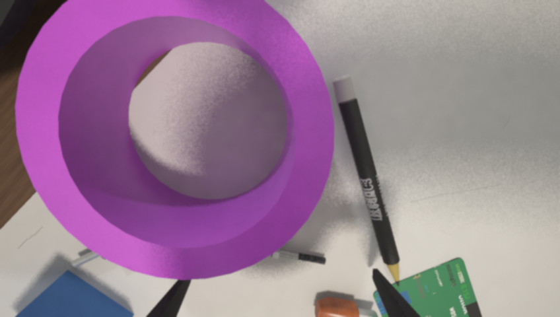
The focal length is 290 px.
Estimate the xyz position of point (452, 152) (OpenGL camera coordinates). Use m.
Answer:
(0.088, 0.003, -0.150)

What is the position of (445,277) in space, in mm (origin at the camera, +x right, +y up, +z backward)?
(93, -67, -165)

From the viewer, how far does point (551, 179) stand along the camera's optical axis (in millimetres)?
155

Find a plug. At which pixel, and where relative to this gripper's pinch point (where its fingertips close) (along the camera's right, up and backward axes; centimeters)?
(341, 308), offset (3.2, -1.9, -0.1)

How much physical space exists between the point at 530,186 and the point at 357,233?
9.5 cm

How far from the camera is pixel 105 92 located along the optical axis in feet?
0.375

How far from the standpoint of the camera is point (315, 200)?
10.2 centimetres

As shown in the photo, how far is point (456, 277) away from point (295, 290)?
0.300 feet

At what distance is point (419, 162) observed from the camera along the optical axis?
150 millimetres

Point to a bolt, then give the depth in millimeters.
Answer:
(298, 256), 155 millimeters

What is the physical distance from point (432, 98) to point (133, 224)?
0.144 metres

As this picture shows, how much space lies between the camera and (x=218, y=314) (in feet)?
0.545

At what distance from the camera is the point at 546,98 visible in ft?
0.477

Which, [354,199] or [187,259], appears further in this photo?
[354,199]

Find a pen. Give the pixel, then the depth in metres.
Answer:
[367, 172], 0.141 metres

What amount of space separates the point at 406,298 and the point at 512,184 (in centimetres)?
8.4

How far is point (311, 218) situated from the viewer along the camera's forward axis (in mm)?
155

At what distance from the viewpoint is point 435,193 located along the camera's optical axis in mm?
155

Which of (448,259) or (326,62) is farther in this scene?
(448,259)

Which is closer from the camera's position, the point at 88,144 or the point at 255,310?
the point at 88,144
